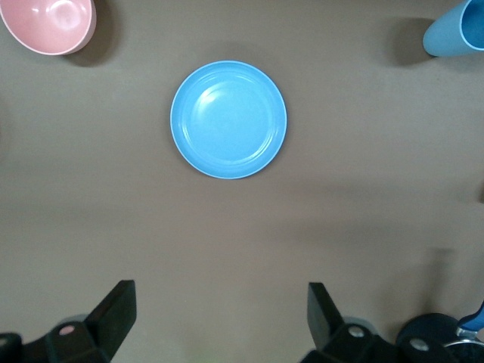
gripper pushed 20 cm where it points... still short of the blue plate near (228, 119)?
Yes
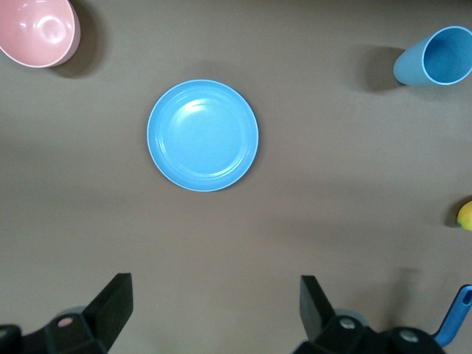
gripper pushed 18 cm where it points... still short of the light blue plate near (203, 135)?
Yes
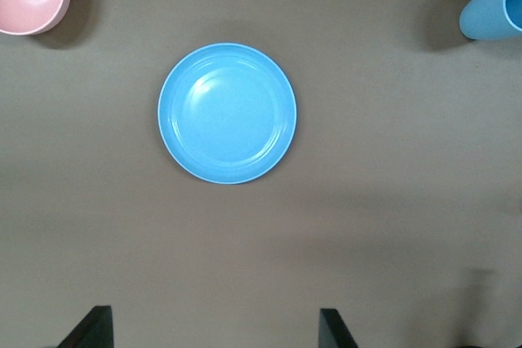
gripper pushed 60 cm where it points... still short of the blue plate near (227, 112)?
No
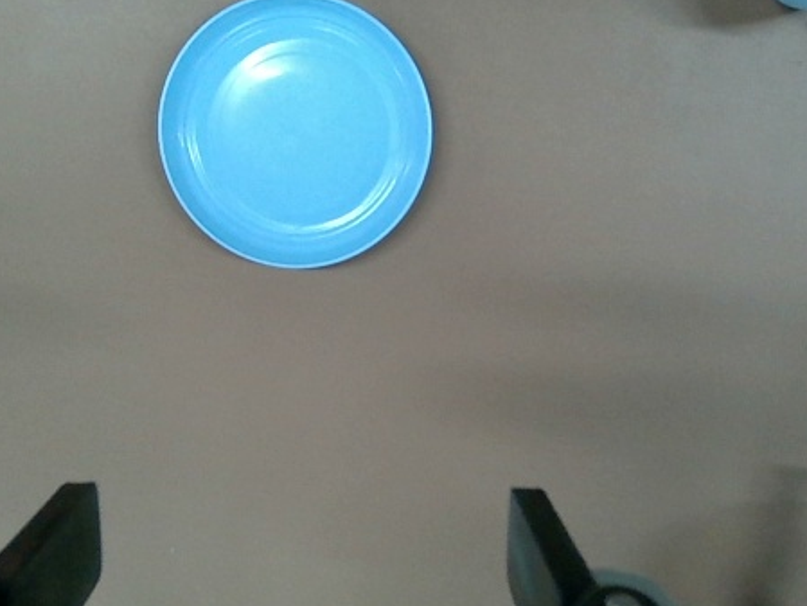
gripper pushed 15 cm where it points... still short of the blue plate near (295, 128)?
Yes
